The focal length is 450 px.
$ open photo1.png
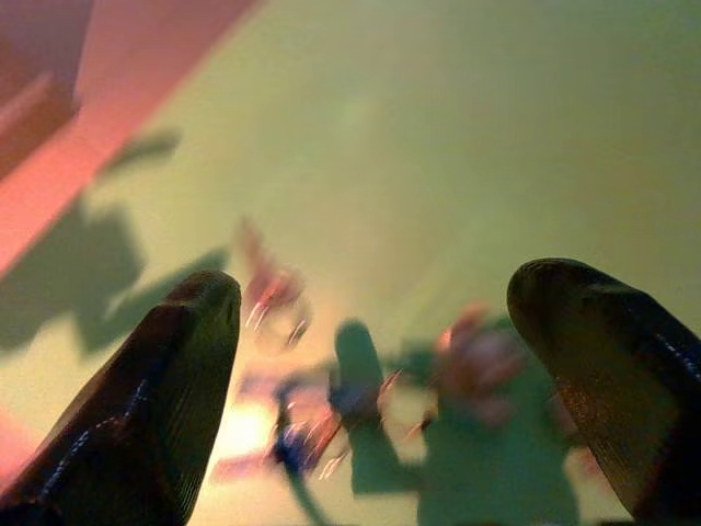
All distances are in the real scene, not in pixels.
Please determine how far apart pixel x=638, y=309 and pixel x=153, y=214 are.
approx 8.9 in

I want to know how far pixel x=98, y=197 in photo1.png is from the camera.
The camera is 9.4 in from pixel x=98, y=197 in photo1.png.

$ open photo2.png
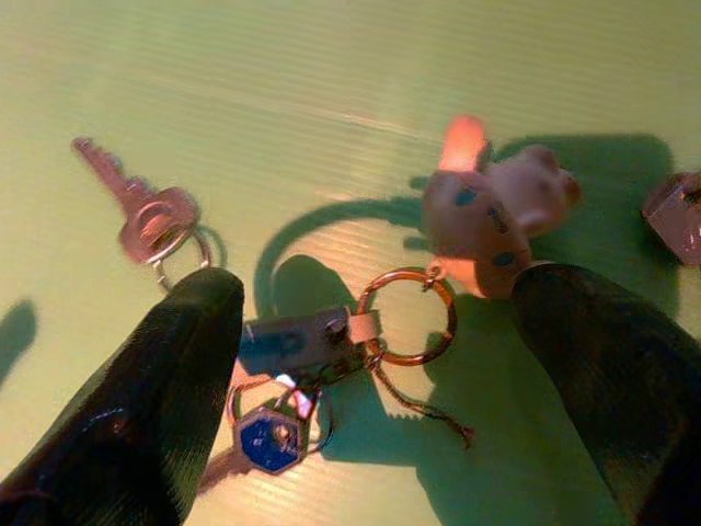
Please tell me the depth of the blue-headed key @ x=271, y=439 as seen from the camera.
4.8 in or so.

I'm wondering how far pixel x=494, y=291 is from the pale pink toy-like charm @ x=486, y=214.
Straight line: 0.8 in.

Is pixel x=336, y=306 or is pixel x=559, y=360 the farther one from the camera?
That's pixel x=336, y=306.

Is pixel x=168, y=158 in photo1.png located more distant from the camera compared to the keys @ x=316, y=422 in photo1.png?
Yep

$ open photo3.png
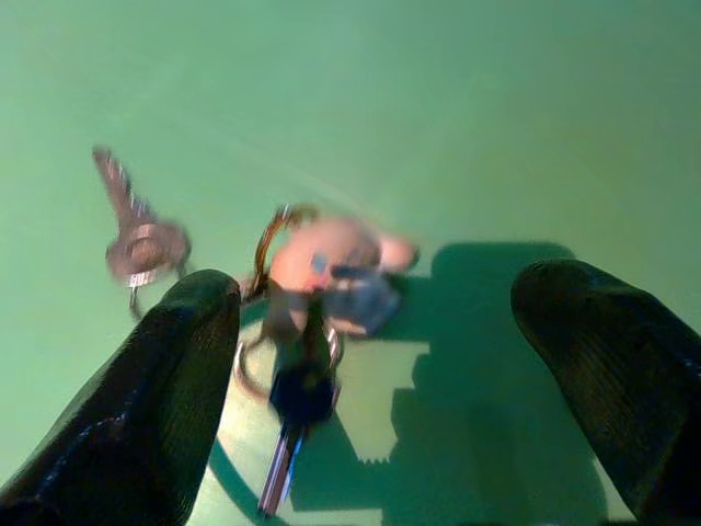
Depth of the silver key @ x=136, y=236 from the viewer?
It's roughly 5.7 in from the lens.

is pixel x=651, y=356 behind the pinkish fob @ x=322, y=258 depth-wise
Nope

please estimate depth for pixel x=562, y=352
The camera is 3.4 in from pixel x=562, y=352.

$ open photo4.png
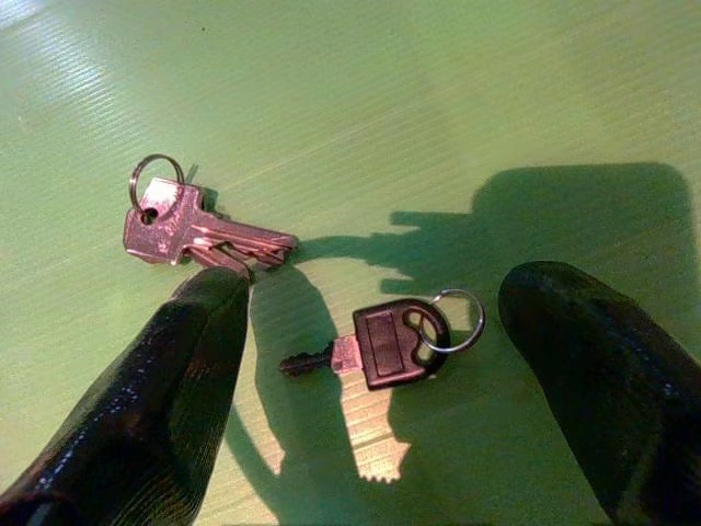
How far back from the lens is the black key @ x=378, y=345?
It's 4.1 in away.

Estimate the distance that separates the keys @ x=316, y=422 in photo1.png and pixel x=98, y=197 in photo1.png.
About 6.6 in apart.

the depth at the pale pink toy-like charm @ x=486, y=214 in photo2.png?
About 4.1 in from the camera.

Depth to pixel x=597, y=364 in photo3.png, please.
Depth: 3.0 in.

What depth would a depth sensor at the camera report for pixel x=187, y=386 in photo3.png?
Roughly 2.8 in from the viewpoint.

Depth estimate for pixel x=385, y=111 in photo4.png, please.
5.0 in or so.

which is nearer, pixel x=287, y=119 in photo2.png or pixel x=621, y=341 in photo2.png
That would be pixel x=621, y=341 in photo2.png.

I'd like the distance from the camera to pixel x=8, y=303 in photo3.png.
That's 5.5 in.

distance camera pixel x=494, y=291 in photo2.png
About 4.3 in.

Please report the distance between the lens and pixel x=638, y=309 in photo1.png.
I'd say 2.8 in.

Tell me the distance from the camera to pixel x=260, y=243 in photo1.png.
Depth: 9.0 in.

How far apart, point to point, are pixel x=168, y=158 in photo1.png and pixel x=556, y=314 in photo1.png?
8.9 in

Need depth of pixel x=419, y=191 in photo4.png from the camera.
Roughly 4.7 in.

